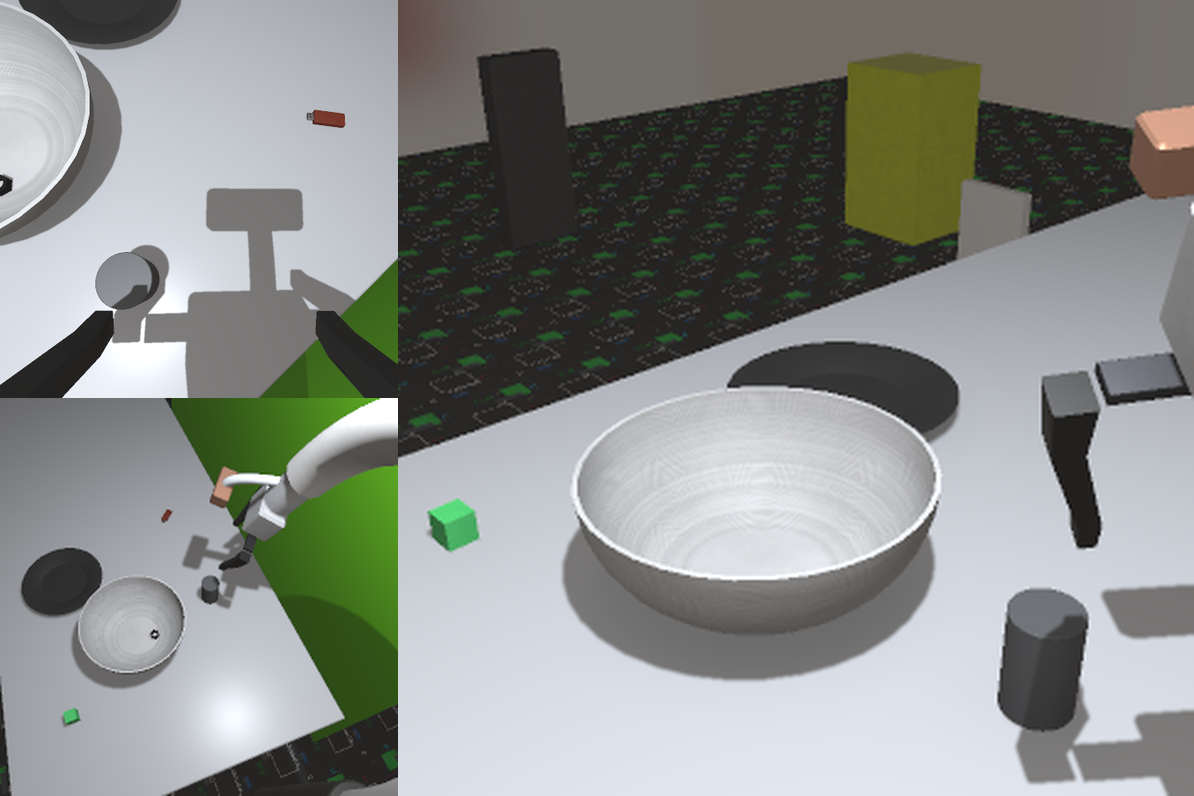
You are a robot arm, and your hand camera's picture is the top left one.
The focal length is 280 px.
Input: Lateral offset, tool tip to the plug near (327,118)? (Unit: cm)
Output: right by 11.7 centimetres
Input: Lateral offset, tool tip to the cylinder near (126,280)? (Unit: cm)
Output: left by 5.9 centimetres
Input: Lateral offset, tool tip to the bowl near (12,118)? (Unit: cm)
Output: left by 19.2 centimetres
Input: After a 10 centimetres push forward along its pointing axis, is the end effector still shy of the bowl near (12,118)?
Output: yes
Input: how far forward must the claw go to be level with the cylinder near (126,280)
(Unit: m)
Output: around 0.057 metres
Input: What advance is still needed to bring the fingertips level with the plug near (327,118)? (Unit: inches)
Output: around 7.5 inches
